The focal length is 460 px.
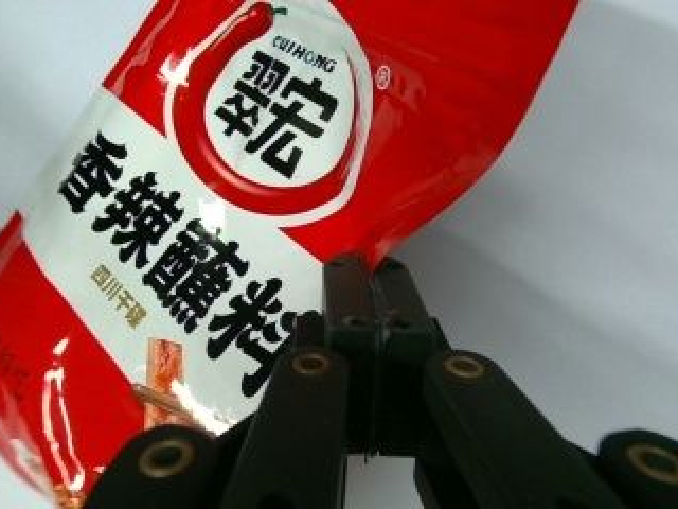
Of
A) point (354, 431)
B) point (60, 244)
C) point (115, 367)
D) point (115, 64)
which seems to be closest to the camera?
point (354, 431)

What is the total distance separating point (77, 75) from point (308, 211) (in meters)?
0.134

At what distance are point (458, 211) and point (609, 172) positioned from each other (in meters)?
0.044

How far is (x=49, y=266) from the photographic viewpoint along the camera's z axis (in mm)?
146

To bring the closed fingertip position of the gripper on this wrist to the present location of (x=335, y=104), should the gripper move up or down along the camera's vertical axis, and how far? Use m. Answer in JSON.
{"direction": "up", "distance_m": 0.050}

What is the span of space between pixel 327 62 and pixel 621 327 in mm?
112

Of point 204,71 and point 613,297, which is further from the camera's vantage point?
point 204,71

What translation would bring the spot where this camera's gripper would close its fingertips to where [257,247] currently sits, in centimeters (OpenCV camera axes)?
(-2.6, -0.9, 1.6)

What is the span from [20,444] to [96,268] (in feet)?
0.195

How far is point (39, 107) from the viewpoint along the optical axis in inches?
7.41

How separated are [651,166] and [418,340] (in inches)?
4.21

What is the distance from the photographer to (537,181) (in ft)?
0.467

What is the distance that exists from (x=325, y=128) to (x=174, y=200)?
0.052m

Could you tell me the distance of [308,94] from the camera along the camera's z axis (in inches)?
5.42

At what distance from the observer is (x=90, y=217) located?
14.9cm

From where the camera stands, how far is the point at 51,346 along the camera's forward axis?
14.0 cm

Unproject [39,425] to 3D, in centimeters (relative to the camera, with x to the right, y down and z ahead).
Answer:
(-8.7, 4.9, 12.8)

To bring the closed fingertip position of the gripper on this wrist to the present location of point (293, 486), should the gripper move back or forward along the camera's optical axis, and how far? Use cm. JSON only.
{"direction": "back", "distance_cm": 6.4}

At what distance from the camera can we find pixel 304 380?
2.66 inches

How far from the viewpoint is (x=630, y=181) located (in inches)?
5.44

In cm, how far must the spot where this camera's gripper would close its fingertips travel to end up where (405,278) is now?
2.0

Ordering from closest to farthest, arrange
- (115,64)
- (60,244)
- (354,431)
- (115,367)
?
(354,431), (115,367), (60,244), (115,64)

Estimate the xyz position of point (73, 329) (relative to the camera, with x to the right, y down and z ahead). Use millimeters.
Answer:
(-82, 23, 137)

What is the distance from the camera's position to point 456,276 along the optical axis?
13.9cm

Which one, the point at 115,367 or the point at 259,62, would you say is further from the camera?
the point at 259,62

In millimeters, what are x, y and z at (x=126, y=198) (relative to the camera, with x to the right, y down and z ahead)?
(-70, -18, 147)
